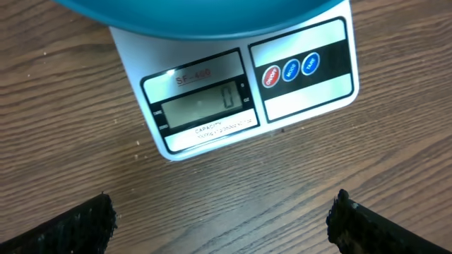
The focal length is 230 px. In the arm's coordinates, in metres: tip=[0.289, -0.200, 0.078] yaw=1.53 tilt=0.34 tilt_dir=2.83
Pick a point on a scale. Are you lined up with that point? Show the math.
Scale: pixel (236, 92)
Going straight down, the gripper lands at: (215, 156)
Error right in the image ≈ 0.014 m
Error up in the image ≈ 0.050 m
Image right, in the arm's axes = (cos(yaw), sin(yaw)) = (cos(1.53), sin(1.53)) = (0.041, 0.999)
Image up, in the arm's axes = (-sin(yaw), cos(yaw)) = (-0.999, 0.041)
Move = error right · image right + error up · image up = 0.014 · (0.041, 0.999) + 0.050 · (-0.999, 0.041) = (-0.049, 0.016) m
New position = tip + move = (0.289, -0.200) + (-0.049, 0.016) = (0.240, -0.184) m
Length of the move = √((-0.049)² + 0.016²) = 0.052 m
Lined up (within 0.02 m)? 0.052 ≥ 0.02, so no
